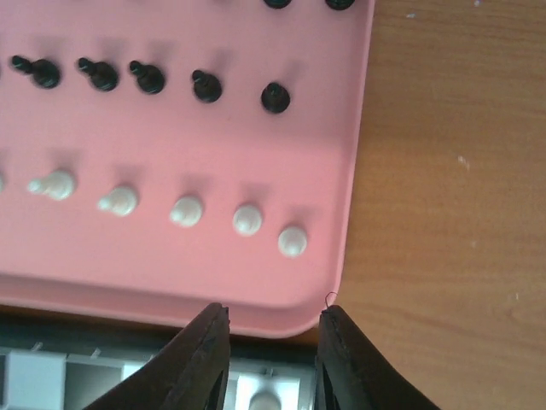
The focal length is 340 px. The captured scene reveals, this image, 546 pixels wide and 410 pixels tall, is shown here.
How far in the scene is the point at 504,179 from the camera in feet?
0.608

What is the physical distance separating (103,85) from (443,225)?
20.4cm

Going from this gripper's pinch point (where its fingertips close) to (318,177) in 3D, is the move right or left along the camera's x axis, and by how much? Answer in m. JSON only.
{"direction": "right", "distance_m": 0.024}

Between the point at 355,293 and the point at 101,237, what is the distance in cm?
14.9

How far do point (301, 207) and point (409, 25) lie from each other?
0.116 metres

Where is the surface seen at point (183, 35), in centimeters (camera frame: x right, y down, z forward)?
(-5.0, -9.3, 18.3)

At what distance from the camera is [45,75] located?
0.585 feet

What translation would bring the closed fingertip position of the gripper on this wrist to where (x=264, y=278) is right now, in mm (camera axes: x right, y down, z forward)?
(-6, 8, 94)

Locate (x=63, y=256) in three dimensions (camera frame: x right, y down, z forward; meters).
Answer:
(-0.122, 0.030, 0.192)

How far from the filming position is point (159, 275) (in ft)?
0.627

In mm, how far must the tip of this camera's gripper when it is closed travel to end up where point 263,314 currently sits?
96

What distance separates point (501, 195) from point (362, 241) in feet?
0.269

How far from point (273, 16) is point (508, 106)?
0.139 m

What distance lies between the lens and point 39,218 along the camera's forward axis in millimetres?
191

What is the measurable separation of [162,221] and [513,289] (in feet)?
0.667

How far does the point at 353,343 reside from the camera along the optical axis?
0.068 meters

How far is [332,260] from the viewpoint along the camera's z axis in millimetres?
185

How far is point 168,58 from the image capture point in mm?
184

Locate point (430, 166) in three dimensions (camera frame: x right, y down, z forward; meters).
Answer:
(0.088, -0.021, 0.186)

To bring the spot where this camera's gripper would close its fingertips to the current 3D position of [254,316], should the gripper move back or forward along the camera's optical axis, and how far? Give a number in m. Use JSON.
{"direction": "forward", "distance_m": 0.091}

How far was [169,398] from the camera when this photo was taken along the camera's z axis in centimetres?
5.0

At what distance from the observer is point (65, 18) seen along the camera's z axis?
0.184 m
